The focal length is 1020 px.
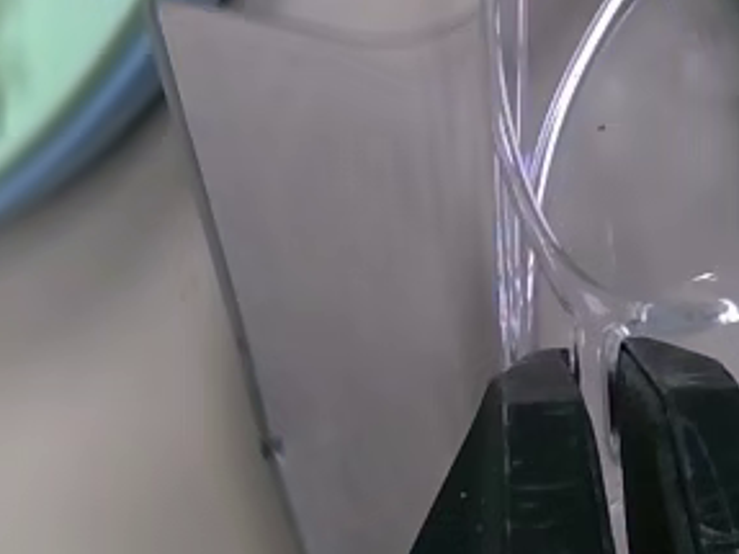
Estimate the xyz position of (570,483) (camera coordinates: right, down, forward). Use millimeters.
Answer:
(15, 15, 72)

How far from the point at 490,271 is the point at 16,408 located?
9.8 cm

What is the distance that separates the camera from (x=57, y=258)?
195 mm

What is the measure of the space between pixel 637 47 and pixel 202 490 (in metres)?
0.101

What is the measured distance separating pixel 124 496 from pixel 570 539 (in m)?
0.129

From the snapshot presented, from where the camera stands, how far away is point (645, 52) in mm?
127

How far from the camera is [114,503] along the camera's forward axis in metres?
0.183

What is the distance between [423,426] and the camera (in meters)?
0.151

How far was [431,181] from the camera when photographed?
15.6 cm

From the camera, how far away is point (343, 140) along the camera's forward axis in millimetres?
157

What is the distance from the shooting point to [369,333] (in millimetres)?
153

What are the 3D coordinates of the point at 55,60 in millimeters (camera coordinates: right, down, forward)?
(-59, -41, 201)

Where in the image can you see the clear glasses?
[670, 132]

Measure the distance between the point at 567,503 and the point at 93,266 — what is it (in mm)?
137

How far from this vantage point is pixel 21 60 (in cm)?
20.4

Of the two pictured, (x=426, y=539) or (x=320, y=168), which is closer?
(x=426, y=539)
